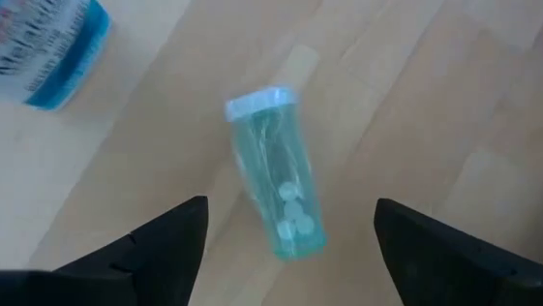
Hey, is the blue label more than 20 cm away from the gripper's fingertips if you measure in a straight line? nope
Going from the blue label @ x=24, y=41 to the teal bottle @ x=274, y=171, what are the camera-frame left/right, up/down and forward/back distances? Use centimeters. right 7.3 cm / down 3.9 cm / forward 3.8 cm
